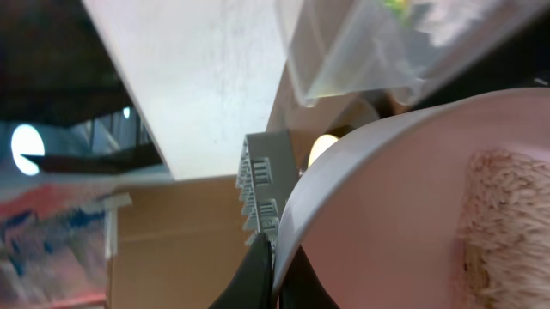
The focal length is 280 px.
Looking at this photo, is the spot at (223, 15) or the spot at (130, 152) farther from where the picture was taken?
In terms of distance to the camera, between the spot at (223, 15) and the spot at (130, 152) the larger belongs to the spot at (130, 152).

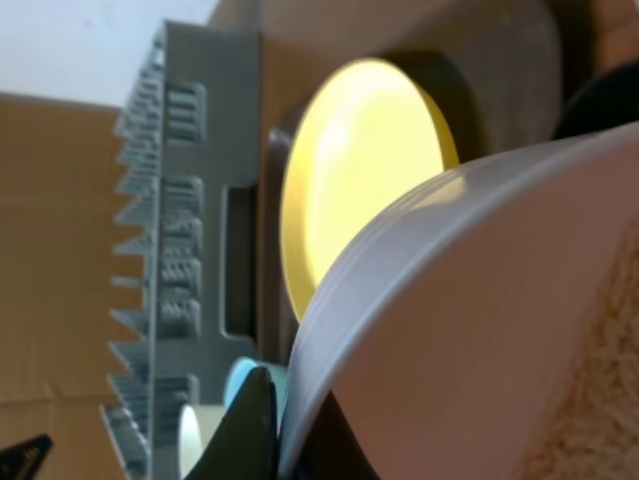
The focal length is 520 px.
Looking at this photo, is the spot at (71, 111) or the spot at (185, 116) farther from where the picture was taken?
In terms of distance to the camera, between the spot at (71, 111) and the spot at (185, 116) the larger belongs to the spot at (71, 111).

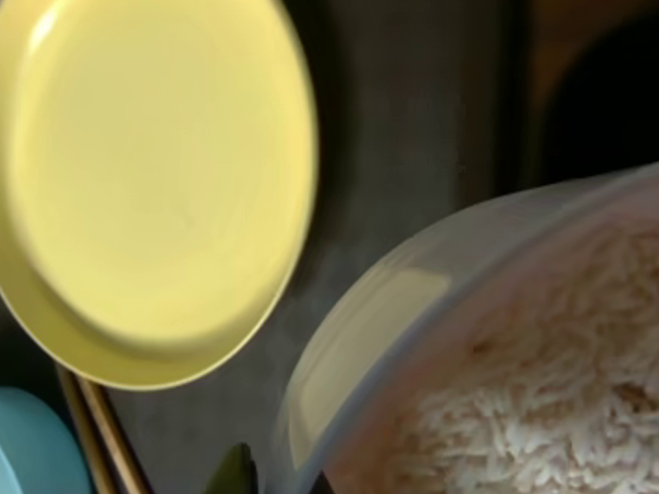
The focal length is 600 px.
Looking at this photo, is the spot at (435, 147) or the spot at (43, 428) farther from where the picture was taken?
In terms of distance to the camera, between the spot at (435, 147) and the spot at (43, 428) the larger belongs to the spot at (43, 428).

